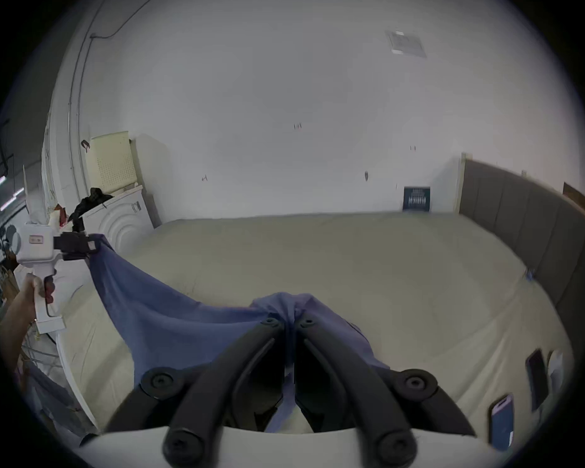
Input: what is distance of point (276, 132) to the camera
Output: approximately 0.838 meters
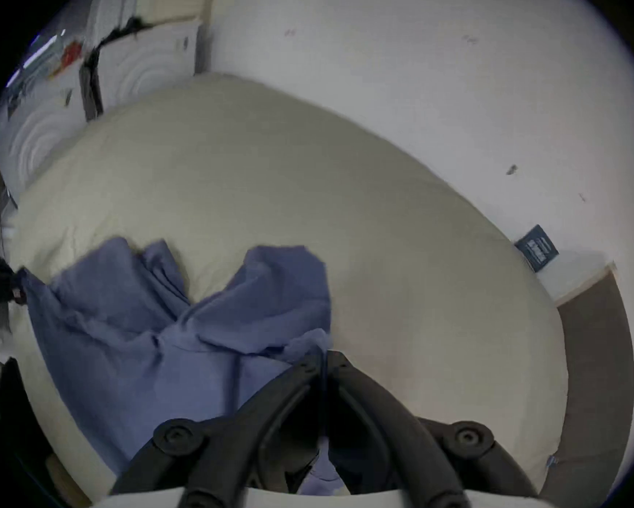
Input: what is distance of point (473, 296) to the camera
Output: approximately 0.313 meters
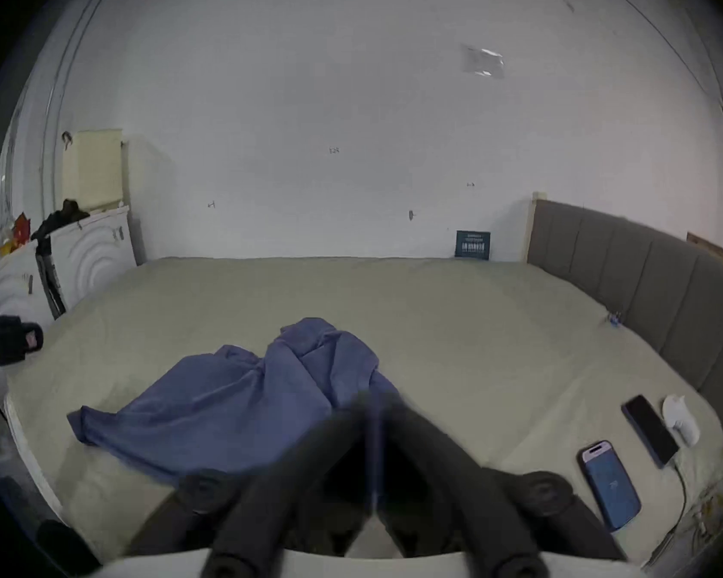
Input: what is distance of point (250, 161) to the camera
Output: approximately 0.957 meters
